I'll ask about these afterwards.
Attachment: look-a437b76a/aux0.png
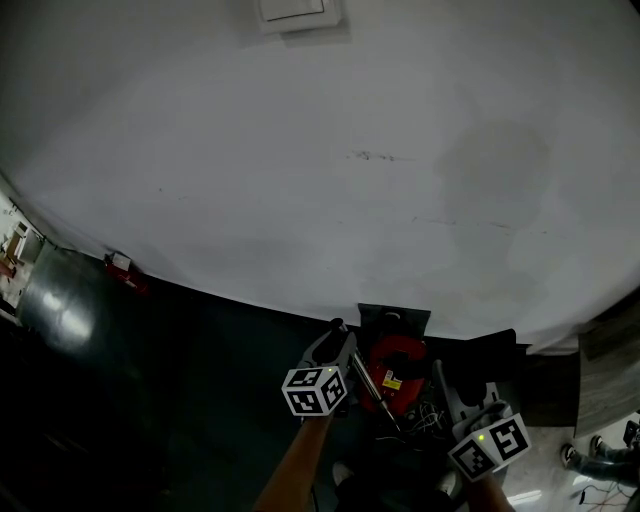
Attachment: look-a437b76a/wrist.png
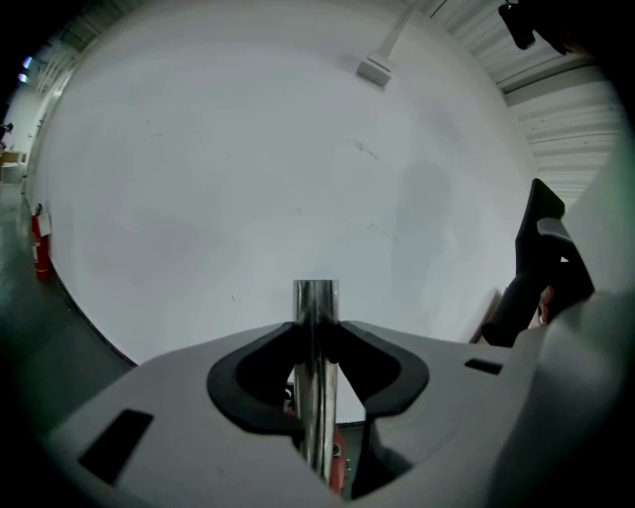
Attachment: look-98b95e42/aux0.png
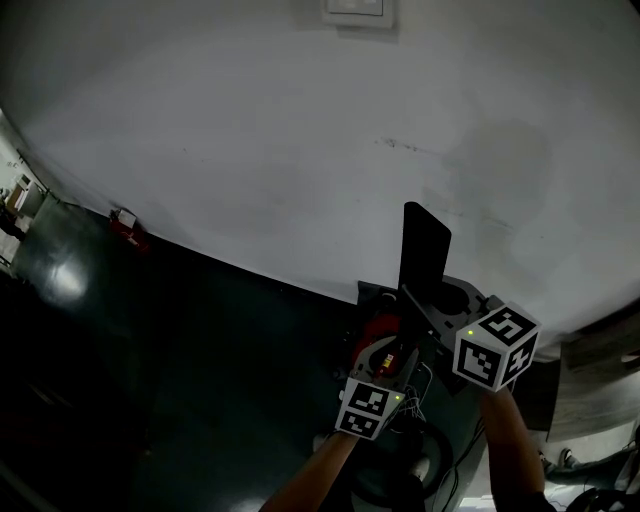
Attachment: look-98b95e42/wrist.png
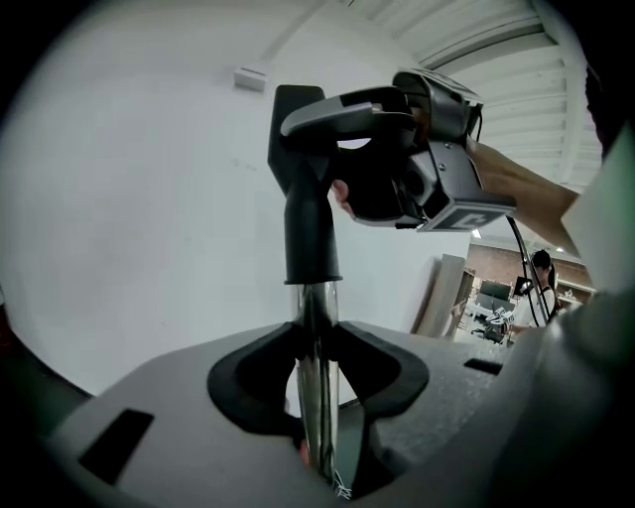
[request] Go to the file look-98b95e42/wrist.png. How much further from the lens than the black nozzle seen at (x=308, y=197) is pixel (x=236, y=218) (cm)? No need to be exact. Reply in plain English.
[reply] The difference in camera distance, pixel (x=236, y=218) minus the black nozzle seen at (x=308, y=197), is 20 cm.
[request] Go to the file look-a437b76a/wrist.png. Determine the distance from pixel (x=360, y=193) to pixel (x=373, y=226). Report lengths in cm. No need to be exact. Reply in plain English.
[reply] The Euclidean distance from pixel (x=360, y=193) to pixel (x=373, y=226) measures 8 cm.
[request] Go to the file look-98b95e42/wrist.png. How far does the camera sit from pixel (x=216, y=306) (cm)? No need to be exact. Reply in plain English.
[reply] The camera sees pixel (x=216, y=306) at a depth of 32 cm.
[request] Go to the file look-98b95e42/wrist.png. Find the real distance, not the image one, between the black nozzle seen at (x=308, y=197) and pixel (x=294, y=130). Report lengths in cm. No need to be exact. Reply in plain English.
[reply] A straight line from the black nozzle seen at (x=308, y=197) to pixel (x=294, y=130) would be 6 cm long.
